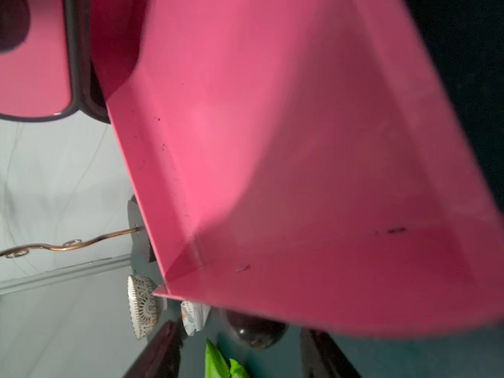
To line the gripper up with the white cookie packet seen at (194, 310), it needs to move 5.2 cm left.
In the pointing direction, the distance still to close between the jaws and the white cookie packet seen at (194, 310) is 16.0 cm.
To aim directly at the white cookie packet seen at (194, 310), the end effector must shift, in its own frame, down.
